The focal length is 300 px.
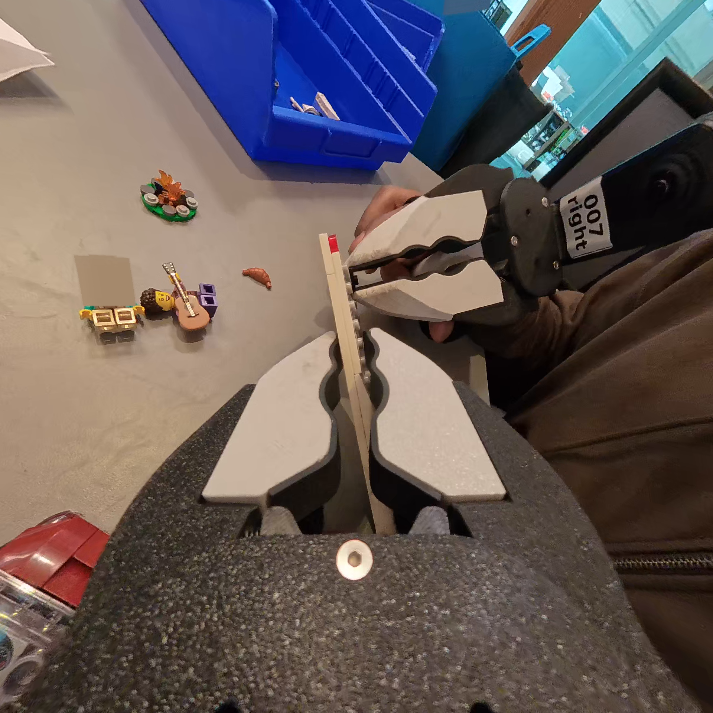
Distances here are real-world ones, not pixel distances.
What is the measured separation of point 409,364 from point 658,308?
25.9cm

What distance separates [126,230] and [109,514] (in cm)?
15.8

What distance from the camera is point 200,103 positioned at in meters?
0.273

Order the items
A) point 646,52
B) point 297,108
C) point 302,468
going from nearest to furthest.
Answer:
1. point 302,468
2. point 297,108
3. point 646,52

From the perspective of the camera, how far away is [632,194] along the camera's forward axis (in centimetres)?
15.0

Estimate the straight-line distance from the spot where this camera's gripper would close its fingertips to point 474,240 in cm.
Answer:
8.8

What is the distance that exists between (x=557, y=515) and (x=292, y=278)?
0.216 metres

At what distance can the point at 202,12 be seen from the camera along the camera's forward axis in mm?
238

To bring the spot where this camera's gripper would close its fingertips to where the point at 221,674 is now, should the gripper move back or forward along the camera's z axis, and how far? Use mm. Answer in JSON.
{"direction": "back", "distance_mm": 106}

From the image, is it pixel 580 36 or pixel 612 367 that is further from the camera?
pixel 580 36

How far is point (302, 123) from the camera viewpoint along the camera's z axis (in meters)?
0.251

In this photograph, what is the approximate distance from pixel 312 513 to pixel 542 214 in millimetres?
225

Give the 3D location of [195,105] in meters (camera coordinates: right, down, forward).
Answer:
(-0.145, -0.226, 0.269)

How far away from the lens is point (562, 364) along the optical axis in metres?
0.283

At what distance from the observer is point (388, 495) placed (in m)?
0.073

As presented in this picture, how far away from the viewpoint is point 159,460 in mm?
139

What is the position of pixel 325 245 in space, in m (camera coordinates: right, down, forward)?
(-0.012, -0.043, 0.116)

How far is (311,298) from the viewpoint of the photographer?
234 mm

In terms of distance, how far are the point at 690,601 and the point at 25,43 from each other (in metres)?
0.479

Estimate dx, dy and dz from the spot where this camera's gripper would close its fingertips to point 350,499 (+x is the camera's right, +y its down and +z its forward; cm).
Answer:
(-0.3, 9.4, 3.2)

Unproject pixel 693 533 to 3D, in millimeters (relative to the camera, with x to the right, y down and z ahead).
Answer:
(172, 91, 153)

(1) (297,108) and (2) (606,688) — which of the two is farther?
(1) (297,108)

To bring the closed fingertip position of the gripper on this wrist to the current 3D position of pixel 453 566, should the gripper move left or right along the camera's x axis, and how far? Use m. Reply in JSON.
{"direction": "right", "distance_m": 0.016}

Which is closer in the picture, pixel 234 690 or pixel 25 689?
pixel 234 690

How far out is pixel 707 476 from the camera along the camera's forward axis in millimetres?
159

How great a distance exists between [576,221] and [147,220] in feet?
0.883

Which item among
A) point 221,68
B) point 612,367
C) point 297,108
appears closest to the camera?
point 612,367
